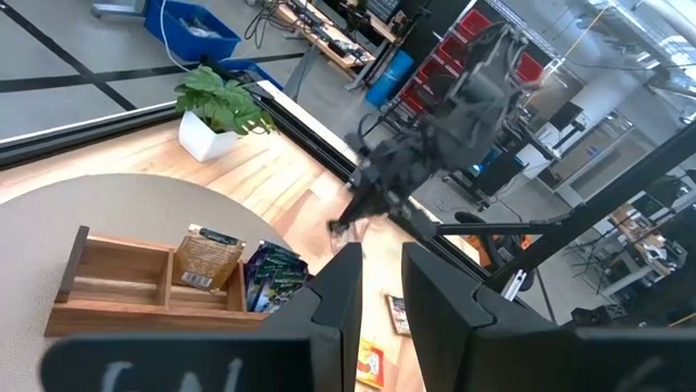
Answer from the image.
how wide would u say the brown sachet seen at (208, 256) is
1) 24 mm
2) 15 mm
3) 40 mm
4) 65 mm
4)
